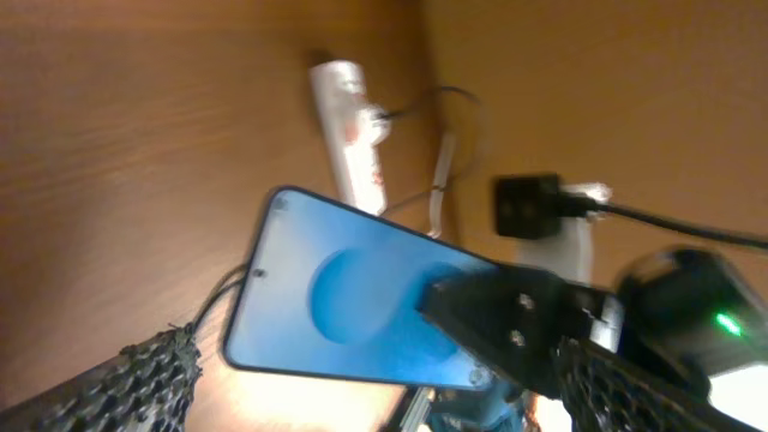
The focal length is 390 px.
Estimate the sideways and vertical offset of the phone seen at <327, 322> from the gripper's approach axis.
2.4 centimeters left / 4.2 centimeters down.
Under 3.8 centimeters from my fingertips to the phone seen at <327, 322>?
No.
